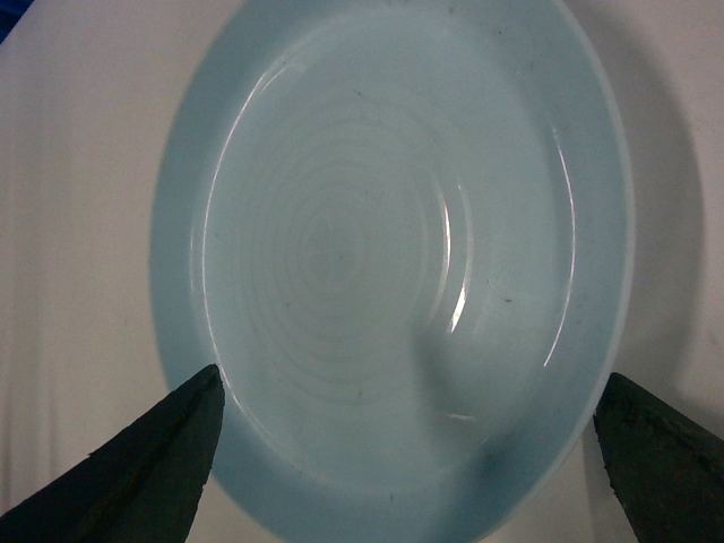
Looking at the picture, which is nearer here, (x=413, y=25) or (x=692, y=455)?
(x=692, y=455)

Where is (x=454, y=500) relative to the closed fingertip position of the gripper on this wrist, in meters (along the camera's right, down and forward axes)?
(0.013, 0.033, 0.014)

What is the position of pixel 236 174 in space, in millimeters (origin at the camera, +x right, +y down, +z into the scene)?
(-54, -44, 185)

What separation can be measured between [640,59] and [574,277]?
0.163 feet

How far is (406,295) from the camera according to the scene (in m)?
0.13

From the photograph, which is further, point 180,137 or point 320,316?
point 180,137

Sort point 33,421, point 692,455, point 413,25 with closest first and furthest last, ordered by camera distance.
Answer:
point 692,455 → point 413,25 → point 33,421

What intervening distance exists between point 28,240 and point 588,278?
41.5cm

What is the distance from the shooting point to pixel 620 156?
0.10 m

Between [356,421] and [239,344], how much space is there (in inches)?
2.57

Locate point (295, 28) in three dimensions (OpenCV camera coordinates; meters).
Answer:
(-0.027, -0.091, 0.162)

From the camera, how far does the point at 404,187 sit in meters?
0.13

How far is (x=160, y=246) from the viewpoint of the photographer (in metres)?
0.20

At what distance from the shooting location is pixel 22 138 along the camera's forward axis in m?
0.37

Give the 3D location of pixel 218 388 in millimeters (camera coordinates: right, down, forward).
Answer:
(-33, 23, 98)

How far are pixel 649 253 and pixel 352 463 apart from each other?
101 mm

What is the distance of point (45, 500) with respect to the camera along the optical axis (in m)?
0.06

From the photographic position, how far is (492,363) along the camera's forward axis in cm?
11.4

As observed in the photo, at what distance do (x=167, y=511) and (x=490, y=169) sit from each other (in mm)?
104

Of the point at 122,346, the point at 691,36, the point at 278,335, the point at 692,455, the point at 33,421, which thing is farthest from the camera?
the point at 33,421

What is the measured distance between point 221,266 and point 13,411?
31.7 centimetres

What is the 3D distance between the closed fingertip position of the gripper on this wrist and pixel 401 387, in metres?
0.03

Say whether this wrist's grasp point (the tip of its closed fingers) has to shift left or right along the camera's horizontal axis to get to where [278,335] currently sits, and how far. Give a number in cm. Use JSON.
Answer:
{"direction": "left", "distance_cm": 4.2}

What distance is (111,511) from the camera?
63 millimetres

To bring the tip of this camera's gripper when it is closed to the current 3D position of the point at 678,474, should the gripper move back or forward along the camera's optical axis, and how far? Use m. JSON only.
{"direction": "back", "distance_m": 0.026}

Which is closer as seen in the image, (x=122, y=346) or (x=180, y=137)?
(x=180, y=137)

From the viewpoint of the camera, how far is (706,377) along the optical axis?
0.301ft
